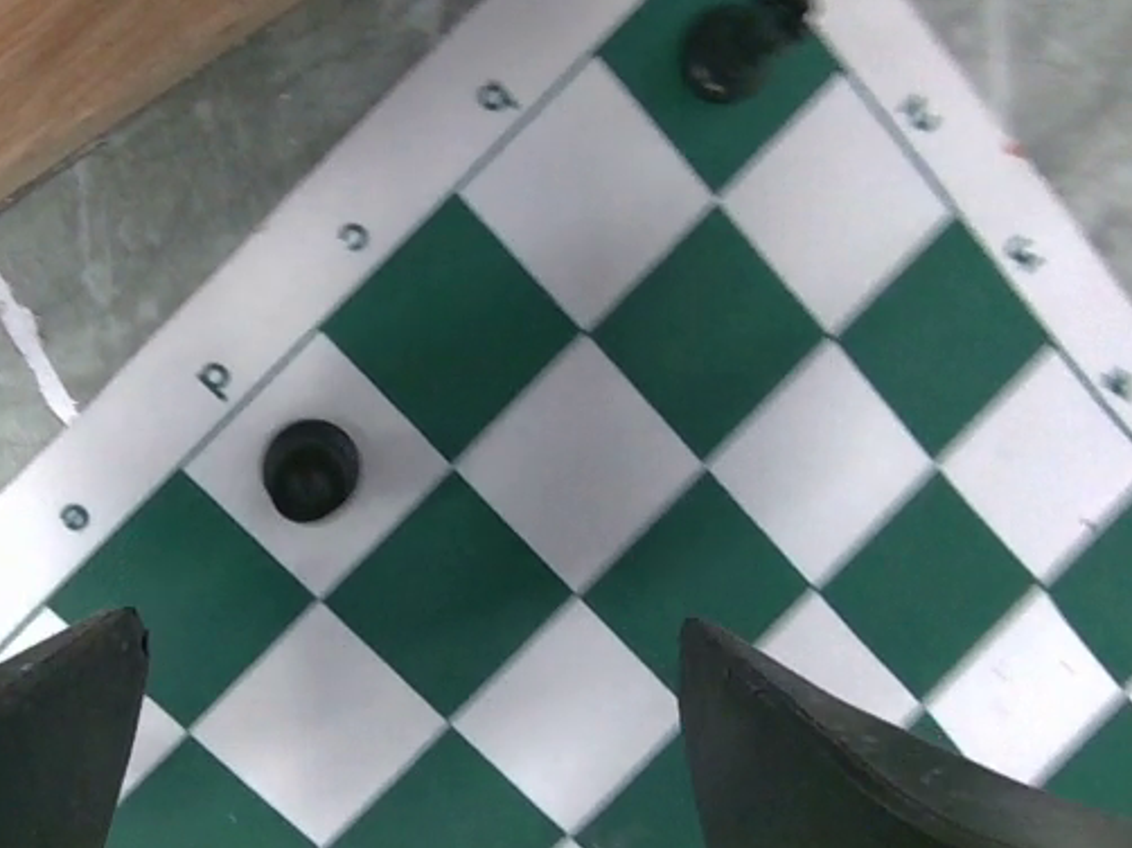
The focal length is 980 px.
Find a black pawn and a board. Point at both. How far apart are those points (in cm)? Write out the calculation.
Black pawn: at (307, 452), depth ≈ 18.2 cm
Board: at (747, 377), depth ≈ 19.8 cm
Gap in the image plane ≈ 8.9 cm
Depth gap = 19.8 − 18.2 = 1.6 cm
Total distance = √(gap in the image plane² + depth gap²) = √(8.9² + 1.6²) = 9.0 cm
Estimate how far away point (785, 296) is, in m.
0.196
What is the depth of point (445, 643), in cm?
19.7
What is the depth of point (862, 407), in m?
0.202
